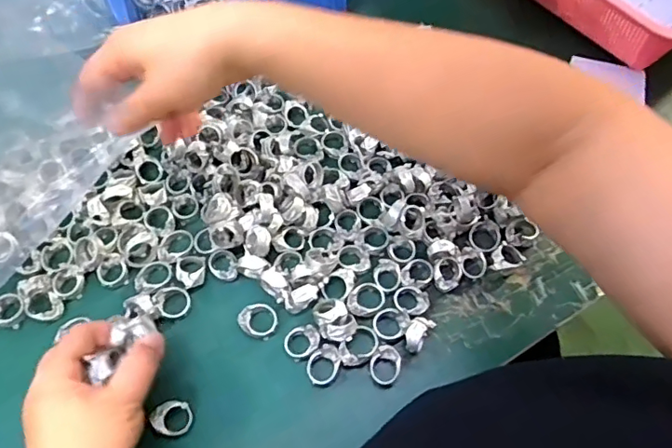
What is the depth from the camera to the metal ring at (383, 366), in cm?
39.4
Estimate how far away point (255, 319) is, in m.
0.41
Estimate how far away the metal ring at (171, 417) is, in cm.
36.9
